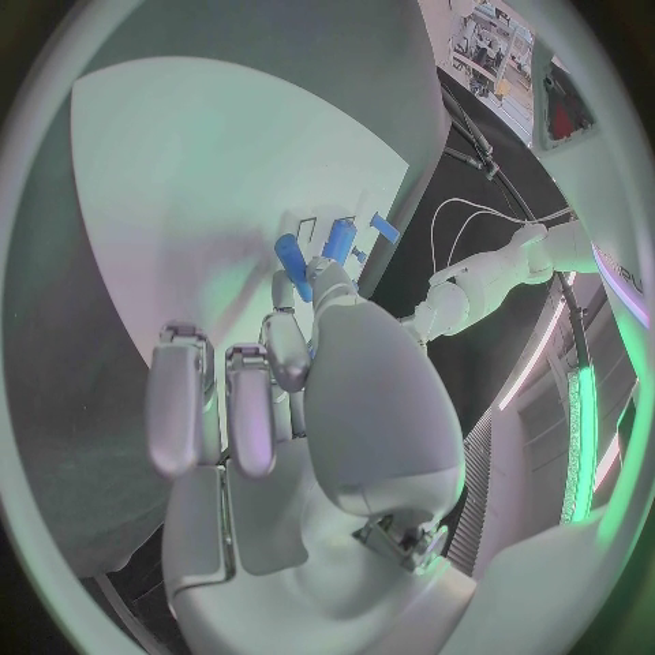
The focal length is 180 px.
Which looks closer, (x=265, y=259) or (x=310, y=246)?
(x=265, y=259)

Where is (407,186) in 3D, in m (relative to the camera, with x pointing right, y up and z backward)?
(0.186, 0.243, -0.326)

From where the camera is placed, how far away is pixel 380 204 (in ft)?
0.792

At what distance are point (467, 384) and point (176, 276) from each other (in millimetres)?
1302

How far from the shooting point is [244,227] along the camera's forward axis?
0.094 metres

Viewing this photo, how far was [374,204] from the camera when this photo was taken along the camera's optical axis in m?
0.224

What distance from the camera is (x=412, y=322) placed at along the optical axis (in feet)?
1.171

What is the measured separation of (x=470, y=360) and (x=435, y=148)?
92.1cm

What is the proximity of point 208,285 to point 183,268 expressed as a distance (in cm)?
2.0

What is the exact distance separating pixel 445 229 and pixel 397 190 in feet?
1.474

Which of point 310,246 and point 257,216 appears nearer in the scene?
point 257,216

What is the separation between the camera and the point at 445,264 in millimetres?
609

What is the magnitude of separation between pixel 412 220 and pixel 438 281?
396mm

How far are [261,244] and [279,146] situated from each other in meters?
0.051

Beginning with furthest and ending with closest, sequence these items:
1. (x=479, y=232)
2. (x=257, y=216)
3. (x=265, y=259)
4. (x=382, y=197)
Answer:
(x=479, y=232) > (x=382, y=197) > (x=265, y=259) > (x=257, y=216)

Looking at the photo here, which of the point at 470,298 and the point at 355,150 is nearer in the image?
the point at 355,150

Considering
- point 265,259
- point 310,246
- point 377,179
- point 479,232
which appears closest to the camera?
point 265,259

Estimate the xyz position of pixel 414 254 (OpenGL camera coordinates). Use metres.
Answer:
(0.377, 0.235, -0.666)

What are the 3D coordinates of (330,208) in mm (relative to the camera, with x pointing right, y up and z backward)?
(9, 85, -151)

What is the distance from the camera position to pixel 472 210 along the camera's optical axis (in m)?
0.484

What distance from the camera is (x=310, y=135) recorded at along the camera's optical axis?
90mm

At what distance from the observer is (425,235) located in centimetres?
61.7

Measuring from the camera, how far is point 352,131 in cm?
11.3
